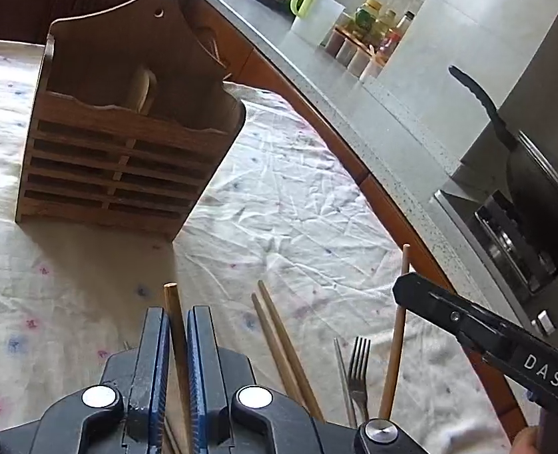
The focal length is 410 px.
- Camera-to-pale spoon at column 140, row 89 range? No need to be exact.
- About 0.26 meters from the camera.
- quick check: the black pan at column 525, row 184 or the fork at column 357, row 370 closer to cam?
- The fork is the nearer one.
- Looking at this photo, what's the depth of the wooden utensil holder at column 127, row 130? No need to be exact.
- 0.25 meters from the camera.
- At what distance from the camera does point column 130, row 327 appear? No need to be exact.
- Looks like 0.27 meters.
